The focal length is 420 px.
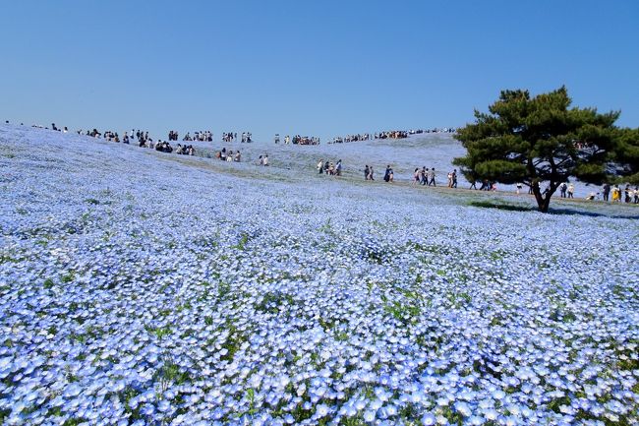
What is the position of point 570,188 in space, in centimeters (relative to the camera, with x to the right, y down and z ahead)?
(2113, -207, 3525)

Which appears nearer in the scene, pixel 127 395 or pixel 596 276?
pixel 127 395

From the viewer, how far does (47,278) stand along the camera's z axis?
5.97 m

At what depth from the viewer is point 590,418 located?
3598 millimetres

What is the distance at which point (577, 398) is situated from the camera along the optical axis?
377 cm

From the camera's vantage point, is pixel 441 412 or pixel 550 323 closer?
pixel 441 412

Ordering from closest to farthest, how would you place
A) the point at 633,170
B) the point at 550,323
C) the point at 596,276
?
the point at 550,323
the point at 596,276
the point at 633,170

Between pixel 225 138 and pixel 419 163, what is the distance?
27.7 m

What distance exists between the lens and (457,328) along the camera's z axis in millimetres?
5062

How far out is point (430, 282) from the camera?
22.6 feet

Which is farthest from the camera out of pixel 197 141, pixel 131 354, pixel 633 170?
pixel 197 141

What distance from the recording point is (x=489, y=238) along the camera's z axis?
36.9 ft

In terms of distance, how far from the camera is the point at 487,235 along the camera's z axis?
38.4 ft

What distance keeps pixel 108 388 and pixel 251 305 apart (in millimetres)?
2223

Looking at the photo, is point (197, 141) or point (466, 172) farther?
point (197, 141)

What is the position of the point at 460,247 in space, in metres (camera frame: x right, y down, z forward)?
(3.25, 0.79, 9.66)

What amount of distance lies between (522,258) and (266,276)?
5759mm

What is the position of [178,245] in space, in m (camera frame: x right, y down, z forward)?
(-2.79, 0.64, 8.27)

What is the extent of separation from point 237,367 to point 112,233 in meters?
6.06

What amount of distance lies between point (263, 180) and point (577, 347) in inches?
978

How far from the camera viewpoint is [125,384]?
3586mm

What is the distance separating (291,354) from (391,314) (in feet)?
5.39

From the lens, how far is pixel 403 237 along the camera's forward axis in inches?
408
